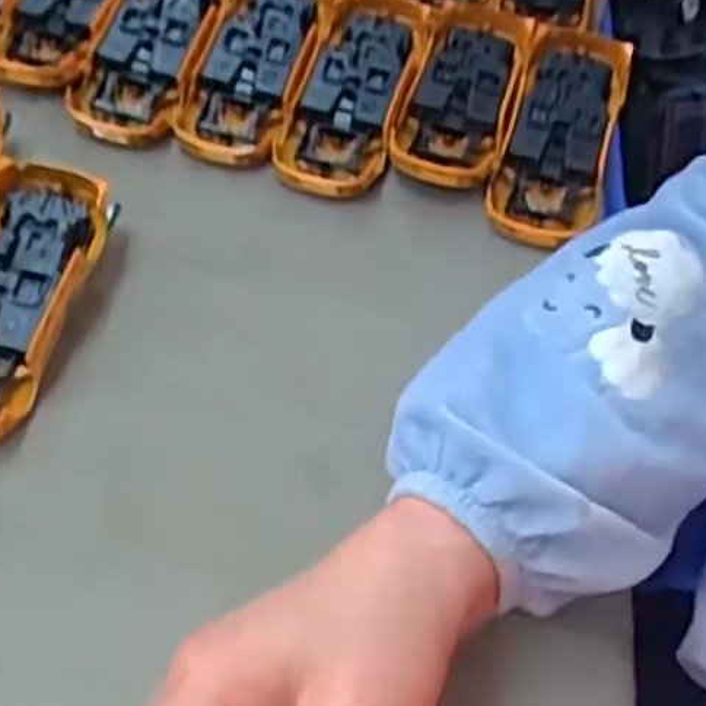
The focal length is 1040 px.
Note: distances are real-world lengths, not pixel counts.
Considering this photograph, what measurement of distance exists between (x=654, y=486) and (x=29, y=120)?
1.167 feet

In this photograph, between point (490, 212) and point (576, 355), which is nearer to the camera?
point (576, 355)

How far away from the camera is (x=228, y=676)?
0.285 meters

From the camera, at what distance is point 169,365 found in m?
0.444

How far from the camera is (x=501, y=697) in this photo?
13.52 inches

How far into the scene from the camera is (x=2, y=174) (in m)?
0.453

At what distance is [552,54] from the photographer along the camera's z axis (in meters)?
0.539

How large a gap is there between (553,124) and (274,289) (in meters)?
0.164

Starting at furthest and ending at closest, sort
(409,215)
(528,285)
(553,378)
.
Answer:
(409,215)
(528,285)
(553,378)

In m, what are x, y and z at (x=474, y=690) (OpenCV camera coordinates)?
(0.039, 0.109, 0.341)

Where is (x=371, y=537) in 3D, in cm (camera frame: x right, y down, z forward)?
(0.6, 5.6, 32.0)

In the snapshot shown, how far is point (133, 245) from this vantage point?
0.475 m

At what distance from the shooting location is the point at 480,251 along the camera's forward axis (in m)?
0.499

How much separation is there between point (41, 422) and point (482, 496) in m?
0.196

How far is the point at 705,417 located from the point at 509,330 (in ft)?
0.233

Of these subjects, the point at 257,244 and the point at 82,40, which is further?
the point at 82,40

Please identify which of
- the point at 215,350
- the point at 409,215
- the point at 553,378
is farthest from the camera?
the point at 409,215

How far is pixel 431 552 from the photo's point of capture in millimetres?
310

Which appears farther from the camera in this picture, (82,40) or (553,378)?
(82,40)

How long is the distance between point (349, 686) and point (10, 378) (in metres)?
0.207

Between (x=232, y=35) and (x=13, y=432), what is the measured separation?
25.0 centimetres

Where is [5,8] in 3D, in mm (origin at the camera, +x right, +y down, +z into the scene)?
(-188, -187, 554)

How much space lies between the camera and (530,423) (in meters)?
0.327
